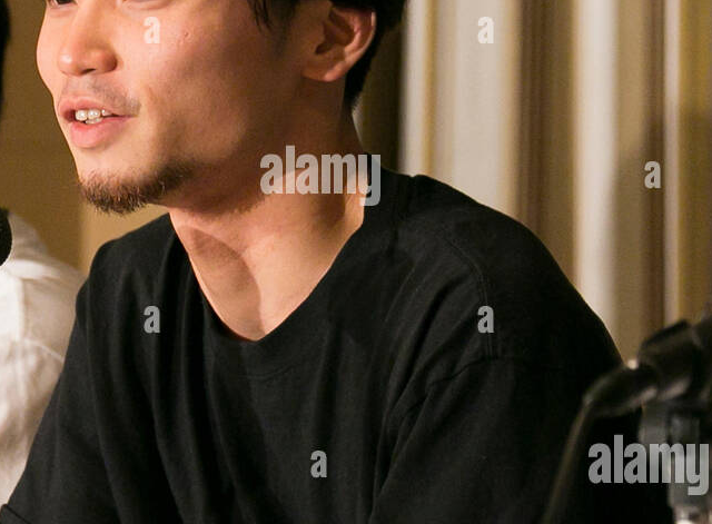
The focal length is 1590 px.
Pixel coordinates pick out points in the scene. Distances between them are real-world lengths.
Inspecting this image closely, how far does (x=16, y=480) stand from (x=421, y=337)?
1.82 ft

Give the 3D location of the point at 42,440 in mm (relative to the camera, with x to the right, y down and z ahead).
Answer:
(-289, 165, 1466)

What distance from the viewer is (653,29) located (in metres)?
1.62

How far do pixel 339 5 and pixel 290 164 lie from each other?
16 cm

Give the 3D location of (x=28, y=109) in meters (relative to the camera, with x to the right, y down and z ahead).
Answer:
(-0.46, -0.21, 2.21)

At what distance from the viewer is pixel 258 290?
1.35 metres

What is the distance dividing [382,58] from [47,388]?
1.71ft

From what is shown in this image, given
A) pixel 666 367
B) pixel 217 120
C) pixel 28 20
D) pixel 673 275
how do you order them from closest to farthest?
pixel 666 367 → pixel 217 120 → pixel 673 275 → pixel 28 20

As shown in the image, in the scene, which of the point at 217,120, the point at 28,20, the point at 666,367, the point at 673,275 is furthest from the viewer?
the point at 28,20

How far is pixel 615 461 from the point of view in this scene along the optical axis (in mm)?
1291

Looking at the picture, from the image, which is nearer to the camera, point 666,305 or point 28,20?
point 666,305

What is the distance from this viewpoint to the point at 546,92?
66.2 inches

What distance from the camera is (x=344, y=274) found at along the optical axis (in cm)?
130

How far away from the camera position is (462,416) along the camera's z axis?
1.17m

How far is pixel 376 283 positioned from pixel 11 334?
1.64 feet

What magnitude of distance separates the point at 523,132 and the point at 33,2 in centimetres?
82

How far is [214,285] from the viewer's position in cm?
136

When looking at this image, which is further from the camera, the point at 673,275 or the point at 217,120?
the point at 673,275

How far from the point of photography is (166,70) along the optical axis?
1.31 metres

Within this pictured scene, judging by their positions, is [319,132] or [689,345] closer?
[689,345]

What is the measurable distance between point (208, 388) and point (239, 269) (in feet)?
0.35

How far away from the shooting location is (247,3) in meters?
1.34

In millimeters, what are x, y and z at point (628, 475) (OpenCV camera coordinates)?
(220, 172, 1292)
